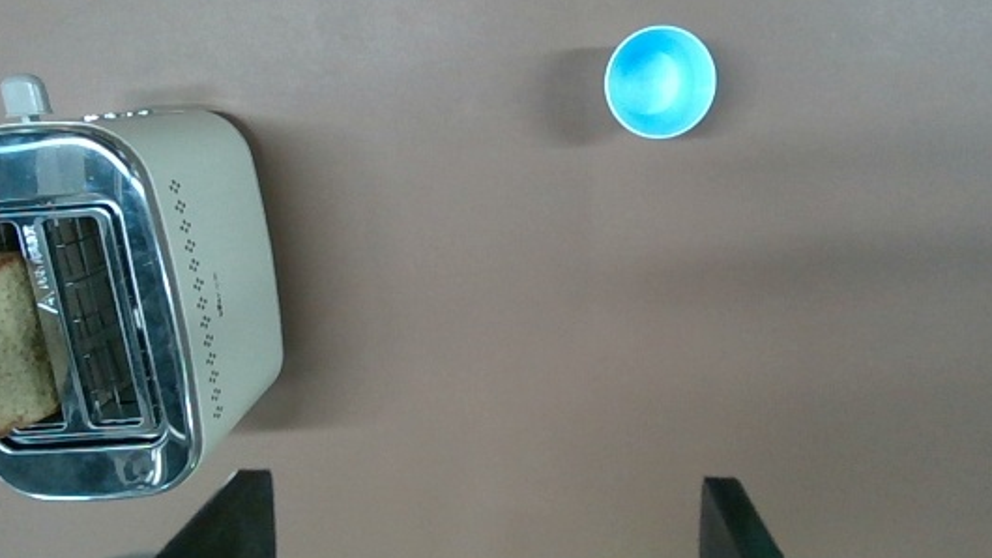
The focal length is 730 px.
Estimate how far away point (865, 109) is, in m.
0.585
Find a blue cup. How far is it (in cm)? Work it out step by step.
Position in the image: (659, 85)
Edge pixels: (605, 82), (715, 82)
Size in pixels = 715 - 605 = 110 px
Actual size ≈ 8.6 cm
Distance = focal length · actual size / size in pixels = 730 · 8.6 / 110 = 57.1 cm
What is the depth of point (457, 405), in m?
0.654
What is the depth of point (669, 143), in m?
0.597
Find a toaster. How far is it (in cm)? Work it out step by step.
Position in the image: (130, 210)
Edge pixels: (86, 117), (124, 497)
Size in pixels = √((124 - 86)² + (497 - 117)²) = 382 px
Actual size ≈ 25.1 cm
Distance = focal length · actual size / size in pixels = 730 · 25.1 / 382 = 48.0 cm
